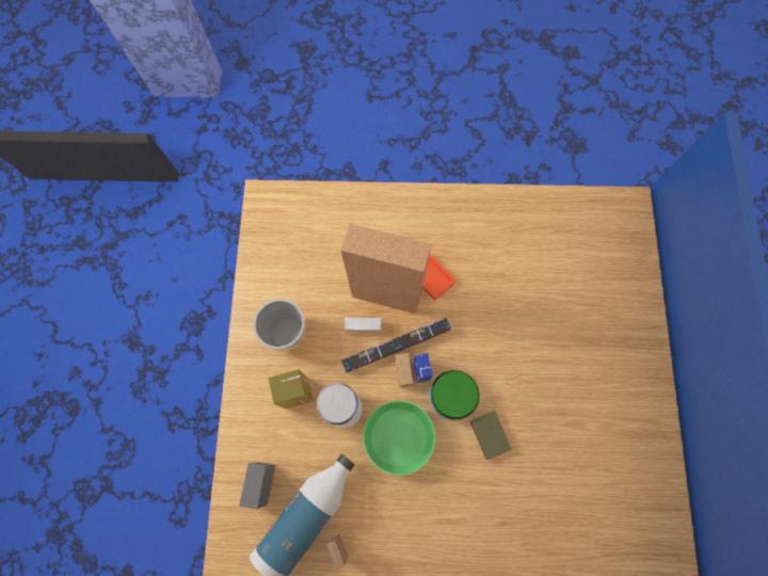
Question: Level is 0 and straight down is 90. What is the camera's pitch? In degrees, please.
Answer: 73

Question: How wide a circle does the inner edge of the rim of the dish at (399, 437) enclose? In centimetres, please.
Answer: 11.8

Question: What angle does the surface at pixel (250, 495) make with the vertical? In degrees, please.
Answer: 90

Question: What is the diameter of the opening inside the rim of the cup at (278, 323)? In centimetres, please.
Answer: 8.0

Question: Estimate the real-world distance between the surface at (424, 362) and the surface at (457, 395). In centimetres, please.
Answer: 8.3

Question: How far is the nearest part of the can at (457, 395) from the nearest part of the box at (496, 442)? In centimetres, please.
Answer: 0.8

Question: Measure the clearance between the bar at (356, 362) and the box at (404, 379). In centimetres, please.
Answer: 0.8

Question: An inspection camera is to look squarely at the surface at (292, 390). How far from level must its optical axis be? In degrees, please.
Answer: 90

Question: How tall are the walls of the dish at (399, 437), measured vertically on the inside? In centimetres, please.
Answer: 3.5

